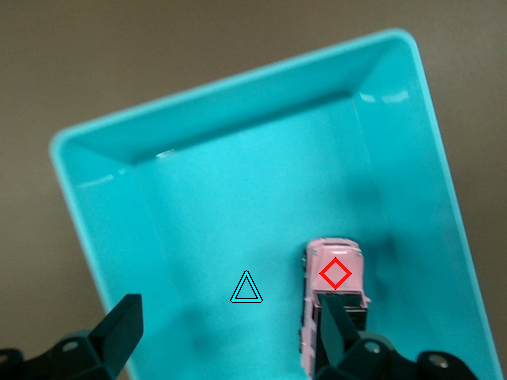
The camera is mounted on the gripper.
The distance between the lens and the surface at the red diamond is twenty-seven centimetres.
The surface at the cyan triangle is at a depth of thirty centimetres.
